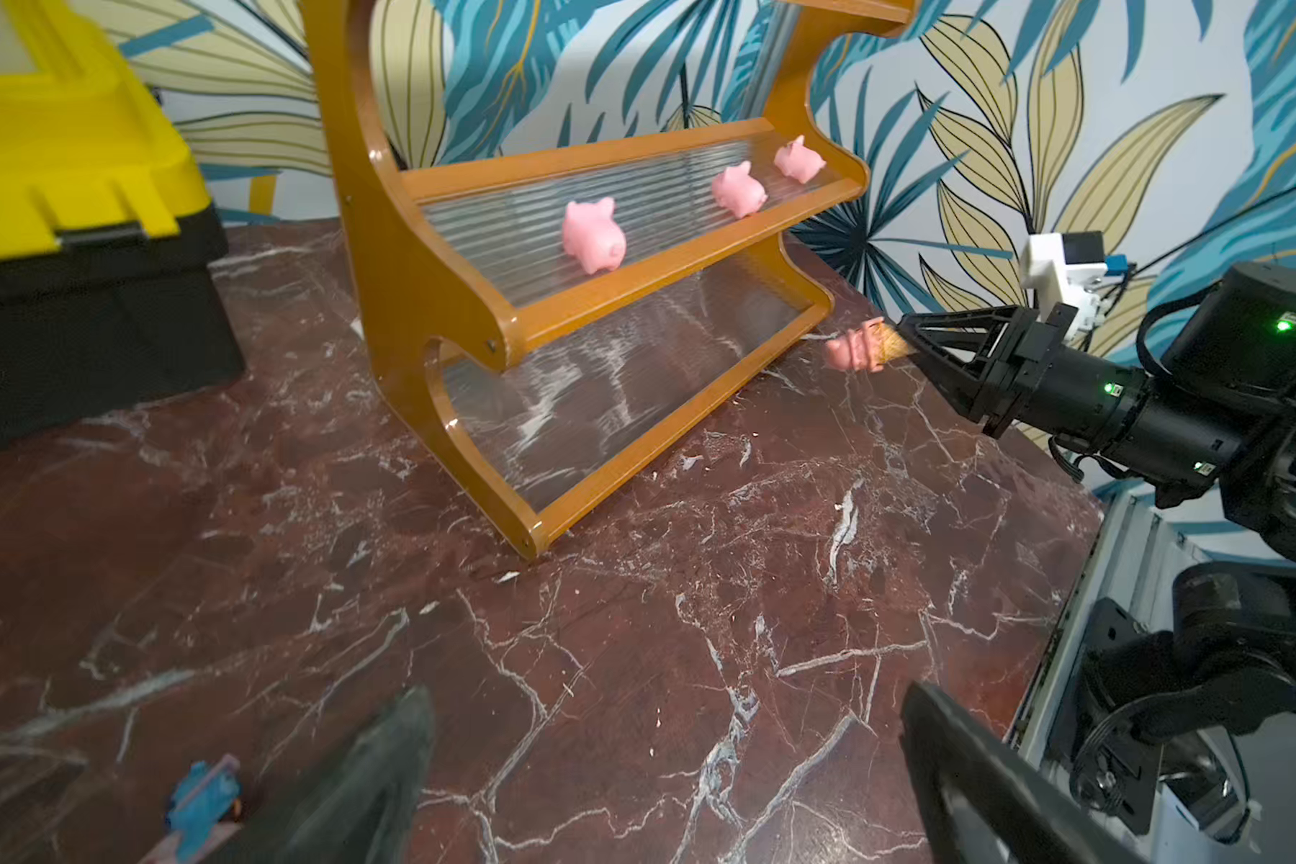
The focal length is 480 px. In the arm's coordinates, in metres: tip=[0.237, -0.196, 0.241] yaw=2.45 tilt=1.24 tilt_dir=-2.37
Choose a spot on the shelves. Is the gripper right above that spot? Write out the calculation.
Shelves: pixel (394, 255)
Going straight down, the gripper lands at: (535, 835)
Offset right in the image ≈ -0.132 m
Offset up in the image ≈ 0.214 m
Image right, in the arm's axes = (cos(yaw), sin(yaw)) = (cos(2.45), sin(2.45)) = (-0.770, 0.638)
Image up, in the arm's axes = (-sin(yaw), cos(yaw)) = (-0.638, -0.770)
Move = offset right · image right + offset up · image up = -0.132 · (-0.770, 0.638) + 0.214 · (-0.638, -0.770) = (-0.035, -0.249) m
New position = tip + move = (0.237, -0.196) + (-0.035, -0.249) = (0.202, -0.445) m
Distance to move = √((-0.035)² + (-0.249)²) = 0.251 m
Lined up (within 0.02 m)? 0.251 ≥ 0.02, so no
